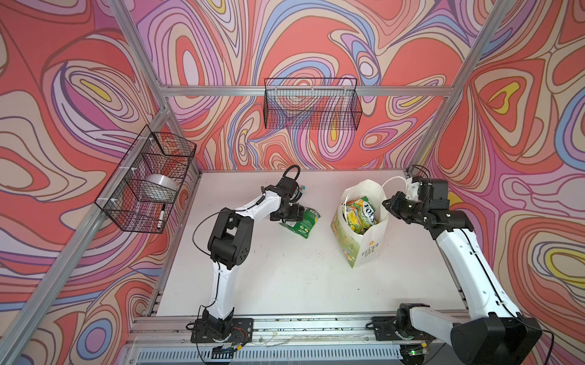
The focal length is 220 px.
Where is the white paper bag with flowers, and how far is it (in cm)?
(359, 249), 76.5 cm
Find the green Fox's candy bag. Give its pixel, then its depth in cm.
(303, 227), 97.3 cm
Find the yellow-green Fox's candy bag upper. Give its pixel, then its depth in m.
(359, 213), 0.829 m
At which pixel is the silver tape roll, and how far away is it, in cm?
(162, 181), 74.8 cm
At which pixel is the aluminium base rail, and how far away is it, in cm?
(278, 339), 73.7 cm
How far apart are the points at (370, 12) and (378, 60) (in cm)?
16.2
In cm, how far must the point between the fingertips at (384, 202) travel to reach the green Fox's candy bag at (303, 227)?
35.3
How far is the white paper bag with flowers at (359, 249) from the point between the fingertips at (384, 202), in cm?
18.9
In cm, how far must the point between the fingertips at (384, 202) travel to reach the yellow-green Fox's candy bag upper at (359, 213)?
9.5
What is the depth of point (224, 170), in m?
1.281
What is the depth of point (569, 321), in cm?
54.7
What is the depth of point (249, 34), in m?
0.799
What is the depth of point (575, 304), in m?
0.533
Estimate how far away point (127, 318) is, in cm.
73.8
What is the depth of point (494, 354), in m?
0.394
